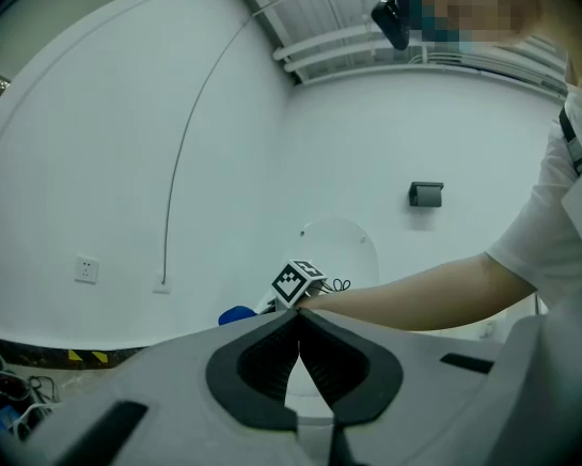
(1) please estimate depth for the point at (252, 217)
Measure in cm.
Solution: 115.6 cm.
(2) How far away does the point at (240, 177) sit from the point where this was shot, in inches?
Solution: Depth: 40.4 in.
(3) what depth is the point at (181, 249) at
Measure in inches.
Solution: Roughly 27.9 in.
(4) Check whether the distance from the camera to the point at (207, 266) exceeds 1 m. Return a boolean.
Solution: False
